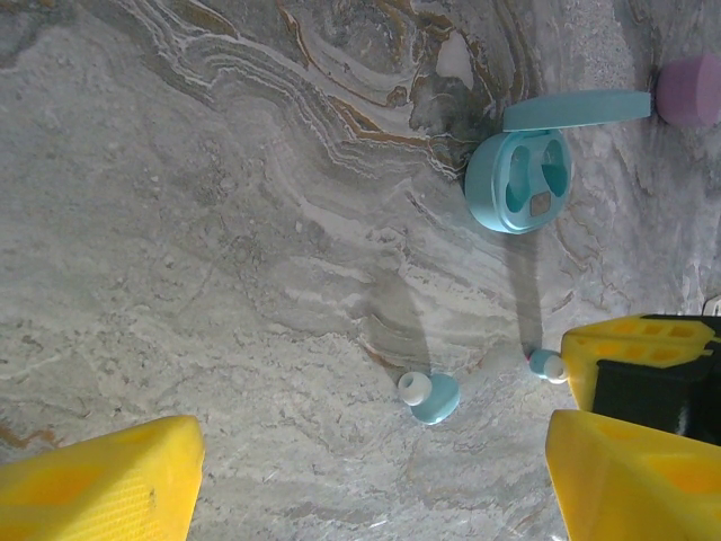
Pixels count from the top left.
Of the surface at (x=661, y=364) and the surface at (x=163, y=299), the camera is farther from the surface at (x=661, y=364).
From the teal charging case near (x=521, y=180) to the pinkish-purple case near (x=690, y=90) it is 7in.
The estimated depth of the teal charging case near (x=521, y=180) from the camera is 7in.
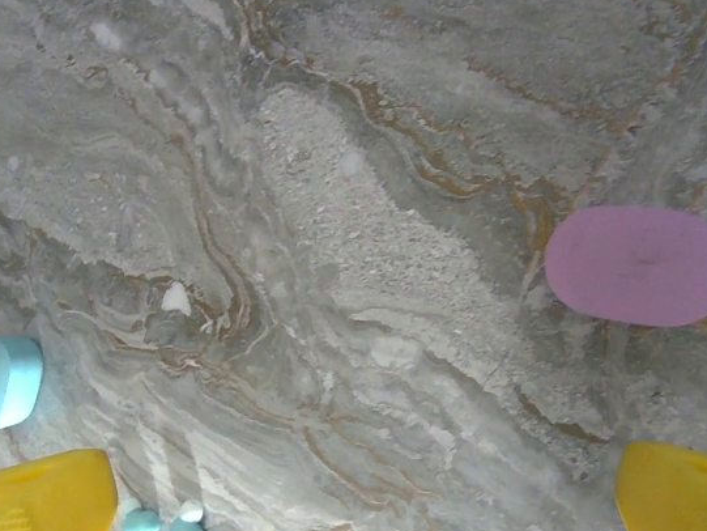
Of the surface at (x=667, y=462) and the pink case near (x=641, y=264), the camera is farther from the pink case near (x=641, y=264).
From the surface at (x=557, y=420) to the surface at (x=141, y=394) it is 9in.
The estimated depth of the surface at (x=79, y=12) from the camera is 13in.
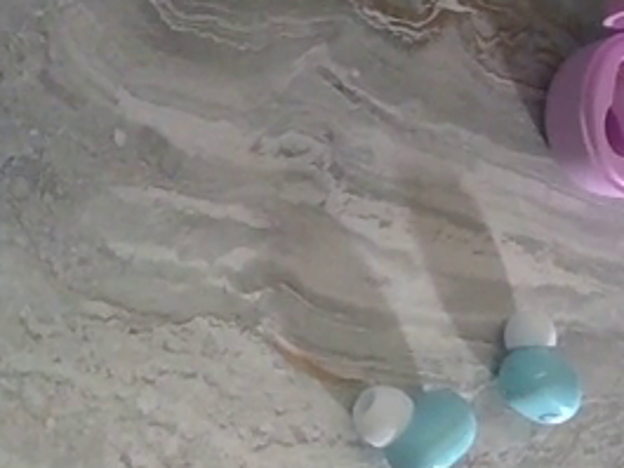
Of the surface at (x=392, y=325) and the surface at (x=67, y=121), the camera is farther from the surface at (x=392, y=325).
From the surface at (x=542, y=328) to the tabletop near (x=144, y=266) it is 4in.
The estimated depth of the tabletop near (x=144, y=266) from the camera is 7in.
